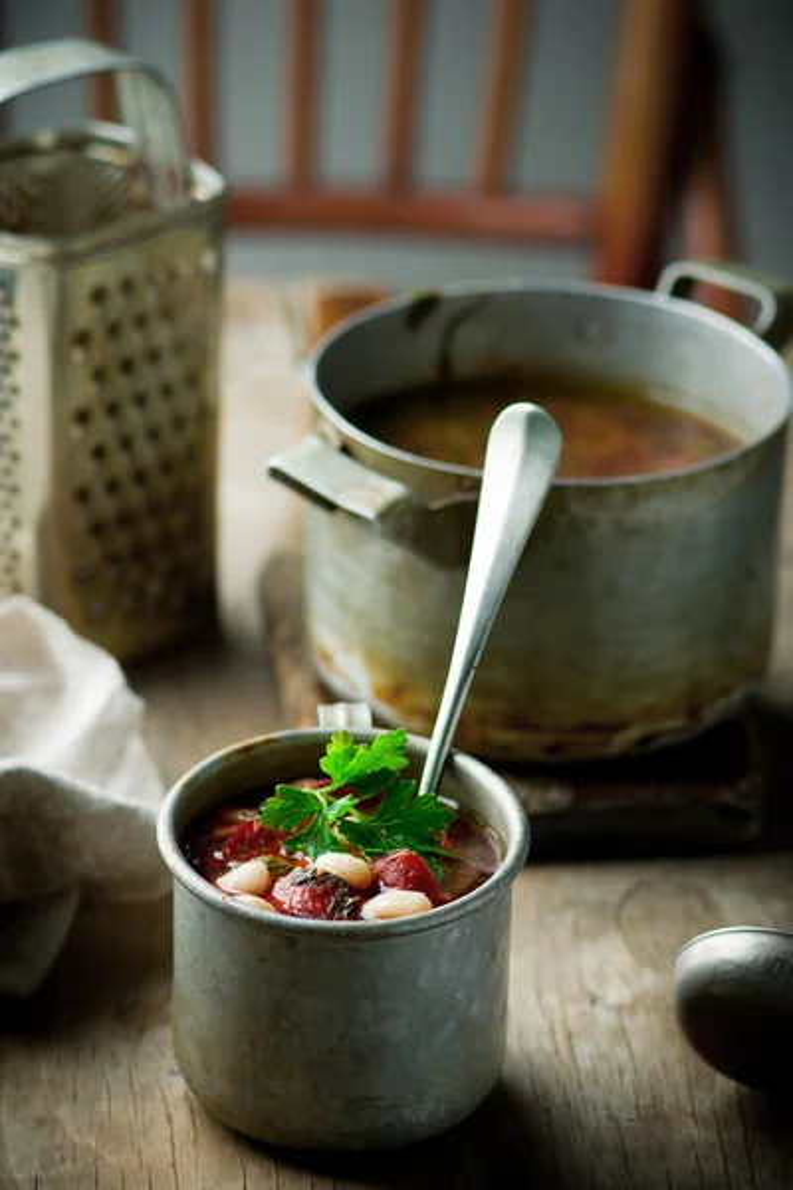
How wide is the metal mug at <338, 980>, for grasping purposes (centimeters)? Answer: 9.3 centimeters
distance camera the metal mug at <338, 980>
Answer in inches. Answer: 26.2 inches
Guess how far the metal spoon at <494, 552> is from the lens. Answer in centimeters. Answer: 75.3 centimeters
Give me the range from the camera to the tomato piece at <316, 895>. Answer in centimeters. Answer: 67.9 centimeters
